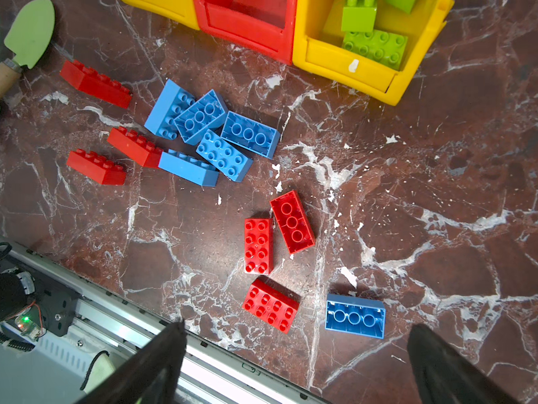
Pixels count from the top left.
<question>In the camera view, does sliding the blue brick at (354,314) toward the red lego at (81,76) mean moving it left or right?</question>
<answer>left</answer>
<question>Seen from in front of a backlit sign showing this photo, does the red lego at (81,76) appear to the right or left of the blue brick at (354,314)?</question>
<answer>left</answer>
